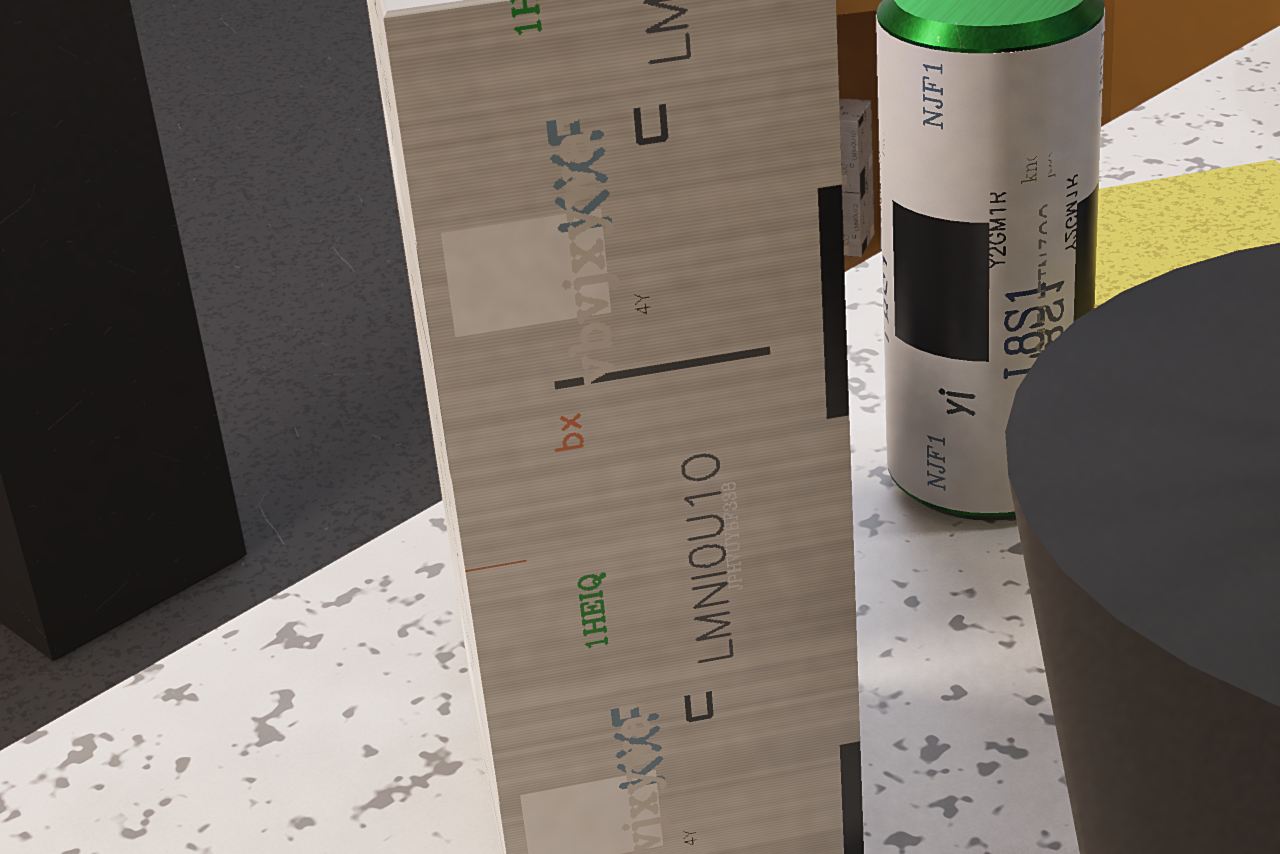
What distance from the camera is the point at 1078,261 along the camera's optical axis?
1.680ft

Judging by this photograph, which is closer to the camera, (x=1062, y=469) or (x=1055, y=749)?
(x=1062, y=469)

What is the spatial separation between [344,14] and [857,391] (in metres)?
2.74

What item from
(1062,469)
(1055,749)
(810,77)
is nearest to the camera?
(1062,469)

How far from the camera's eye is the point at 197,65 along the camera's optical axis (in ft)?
10.13

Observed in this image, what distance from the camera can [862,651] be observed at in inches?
19.80

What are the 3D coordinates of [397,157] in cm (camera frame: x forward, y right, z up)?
(36.6, -4.2, 4.7)

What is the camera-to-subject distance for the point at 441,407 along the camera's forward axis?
0.36 meters

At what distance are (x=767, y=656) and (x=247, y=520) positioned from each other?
5.472ft

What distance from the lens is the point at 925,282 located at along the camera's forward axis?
0.51 meters

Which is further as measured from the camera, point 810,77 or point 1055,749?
point 1055,749

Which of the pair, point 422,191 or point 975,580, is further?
point 975,580

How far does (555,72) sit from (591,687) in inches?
4.74

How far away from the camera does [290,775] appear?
480 millimetres

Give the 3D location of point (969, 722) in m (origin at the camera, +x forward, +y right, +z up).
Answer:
(0.477, 0.074, -0.067)

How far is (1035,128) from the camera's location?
0.49 meters

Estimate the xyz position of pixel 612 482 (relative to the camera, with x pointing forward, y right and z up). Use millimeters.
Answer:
(371, -5, -10)

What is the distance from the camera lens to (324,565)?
1.94 metres

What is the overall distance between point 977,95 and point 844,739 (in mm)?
159

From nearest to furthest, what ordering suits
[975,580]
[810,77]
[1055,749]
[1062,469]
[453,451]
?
1. [1062,469]
2. [810,77]
3. [453,451]
4. [1055,749]
5. [975,580]

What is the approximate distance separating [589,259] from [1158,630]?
0.380ft

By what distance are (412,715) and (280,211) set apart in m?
2.19

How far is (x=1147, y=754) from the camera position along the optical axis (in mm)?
296
